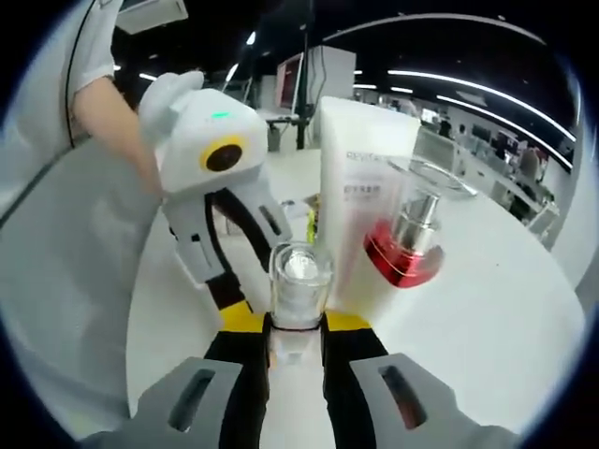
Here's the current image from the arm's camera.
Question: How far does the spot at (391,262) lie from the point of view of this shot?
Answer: Around 8.1 cm.

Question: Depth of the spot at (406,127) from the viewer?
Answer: Around 8.4 cm.

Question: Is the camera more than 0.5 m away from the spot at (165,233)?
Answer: No.

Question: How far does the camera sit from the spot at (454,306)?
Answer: Around 18.6 cm.

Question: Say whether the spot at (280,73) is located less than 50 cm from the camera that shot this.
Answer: No.

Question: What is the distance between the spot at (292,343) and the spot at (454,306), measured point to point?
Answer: Around 23.3 cm.

